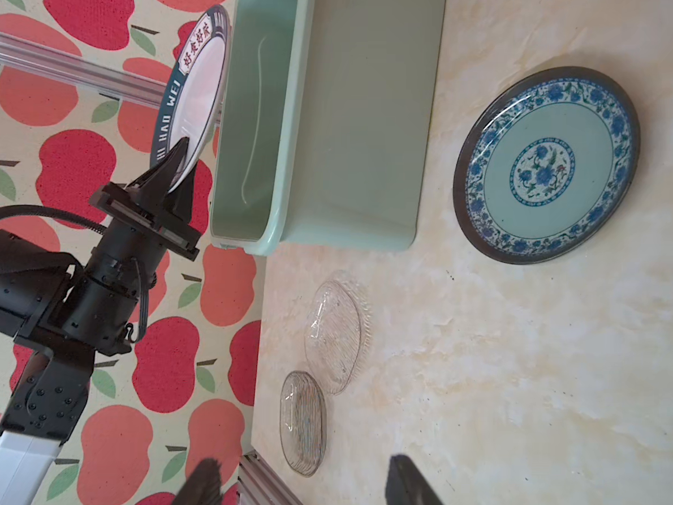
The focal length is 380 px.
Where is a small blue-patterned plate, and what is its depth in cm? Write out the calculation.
Location: (550, 152)
Edges: (481, 116), (610, 213)
Size in pixels = √((610 - 481)² + (213 - 116)²) = 161 px
Actual size ≈ 14.1 cm
Distance = focal length · actual size / size in pixels = 380 · 14.1 / 161 = 33.3 cm
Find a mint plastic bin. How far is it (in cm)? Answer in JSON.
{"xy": [339, 8], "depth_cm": 36.0}
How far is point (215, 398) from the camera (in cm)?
85.4
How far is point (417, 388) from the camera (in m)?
0.42
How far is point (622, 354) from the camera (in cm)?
26.1
